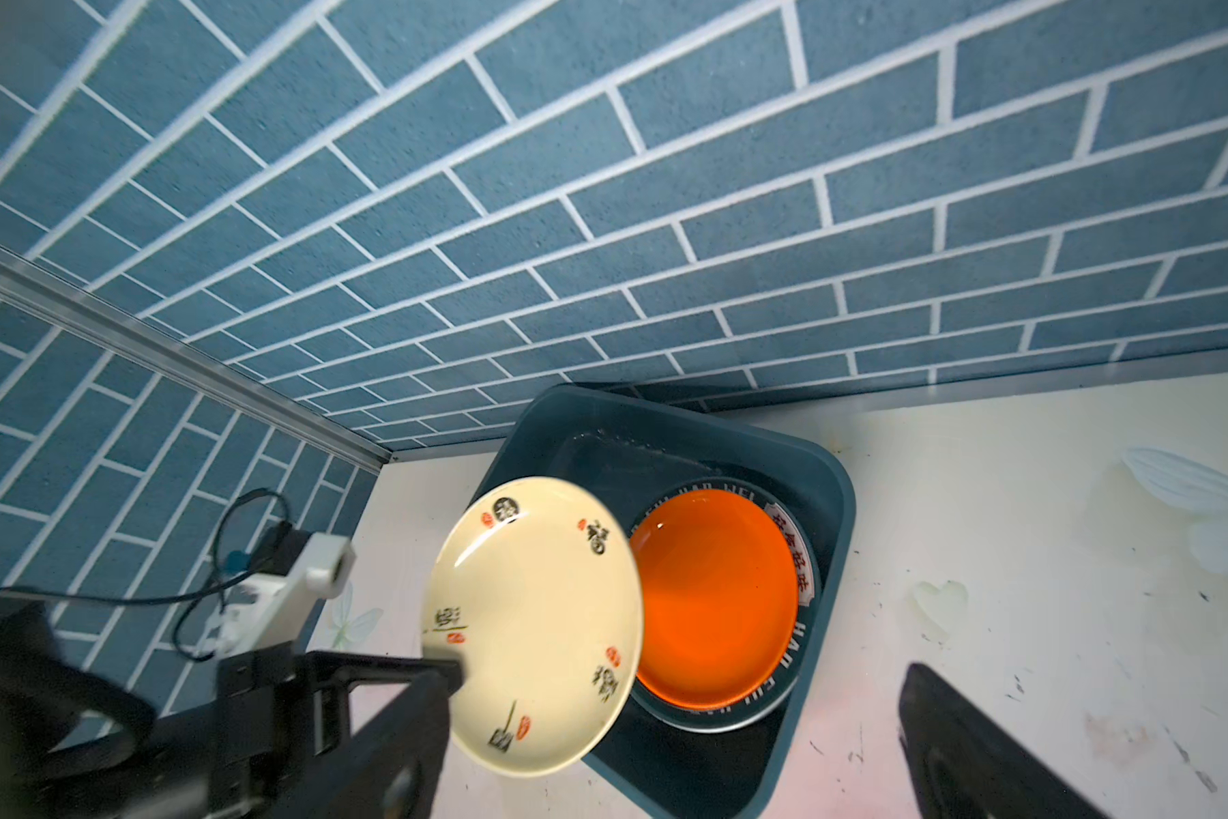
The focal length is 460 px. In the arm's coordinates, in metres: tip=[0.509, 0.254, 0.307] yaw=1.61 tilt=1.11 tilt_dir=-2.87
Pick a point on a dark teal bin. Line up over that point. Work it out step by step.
Dark teal bin: at (827, 496)
Going straight down, the gripper lands at: (844, 741)
Gap right in the image ≈ 0.022 m (measured in the arm's xy plane; from this camera angle, the point appears left of the landing spot)
Gap up in the image ≈ 0.144 m
Image right, in the arm's axes = (cos(yaw), sin(yaw)) = (cos(1.61), sin(1.61)) = (-0.039, 0.999)
Image up, in the arm's axes = (-sin(yaw), cos(yaw)) = (-0.999, -0.039)
Move = gap right · image right + gap up · image up = 0.022 · (-0.039, 0.999) + 0.144 · (-0.999, -0.039) = (-0.145, 0.016) m
Goal = tip + move = (0.509, 0.254) + (-0.145, 0.016) = (0.364, 0.270) m
Length of the move = √((-0.145)² + 0.016²) = 0.146 m
Lined up to begin with (within 0.02 m)? 0.146 ≥ 0.02, so no
